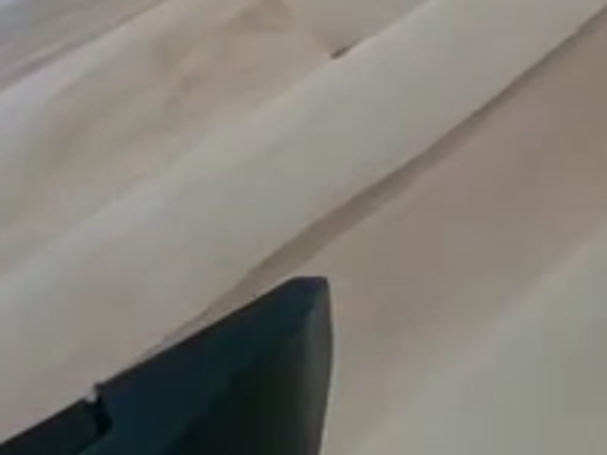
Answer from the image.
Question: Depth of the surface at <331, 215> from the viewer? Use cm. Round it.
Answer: 26

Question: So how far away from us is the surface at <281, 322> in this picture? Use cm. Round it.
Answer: 9

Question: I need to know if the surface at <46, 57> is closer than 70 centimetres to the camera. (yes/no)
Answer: Yes.

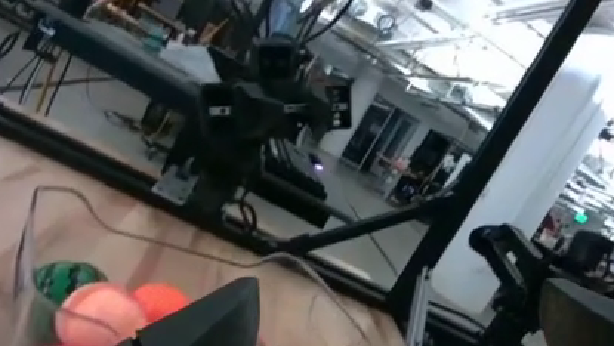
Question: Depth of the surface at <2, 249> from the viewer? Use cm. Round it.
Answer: 37

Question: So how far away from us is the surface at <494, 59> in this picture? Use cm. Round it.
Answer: 435

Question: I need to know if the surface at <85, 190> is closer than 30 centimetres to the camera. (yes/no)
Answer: No.

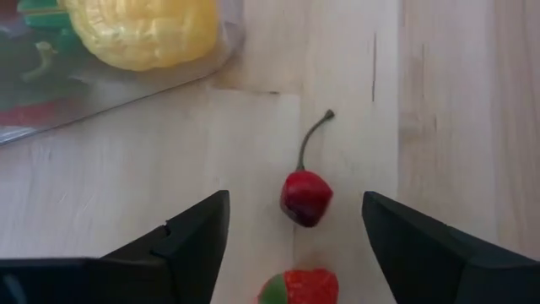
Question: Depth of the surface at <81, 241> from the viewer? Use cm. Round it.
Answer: 12

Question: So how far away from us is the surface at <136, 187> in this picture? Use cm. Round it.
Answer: 12

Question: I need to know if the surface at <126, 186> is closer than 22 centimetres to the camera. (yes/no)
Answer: Yes.

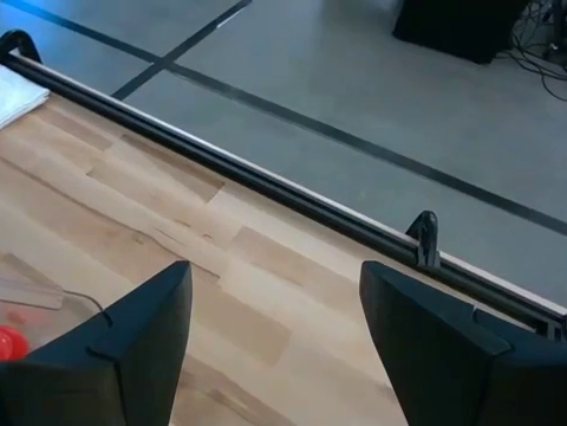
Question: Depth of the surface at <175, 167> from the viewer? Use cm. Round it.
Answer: 51

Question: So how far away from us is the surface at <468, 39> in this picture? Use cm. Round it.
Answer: 235

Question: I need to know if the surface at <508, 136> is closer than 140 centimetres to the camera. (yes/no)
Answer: No.

